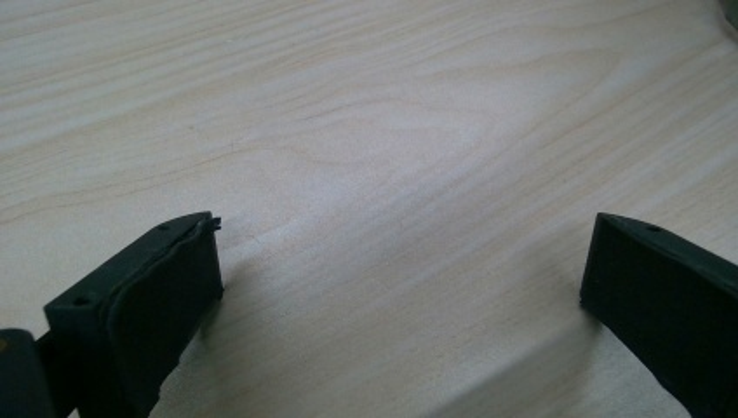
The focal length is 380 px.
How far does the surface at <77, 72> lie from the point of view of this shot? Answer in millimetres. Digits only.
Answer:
132
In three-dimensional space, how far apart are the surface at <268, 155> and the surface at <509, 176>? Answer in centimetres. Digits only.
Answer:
7
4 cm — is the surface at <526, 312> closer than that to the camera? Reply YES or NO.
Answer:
NO
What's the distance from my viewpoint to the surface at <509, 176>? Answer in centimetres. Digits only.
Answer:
11
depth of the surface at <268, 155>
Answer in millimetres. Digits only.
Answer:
116
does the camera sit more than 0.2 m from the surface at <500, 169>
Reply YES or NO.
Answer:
NO
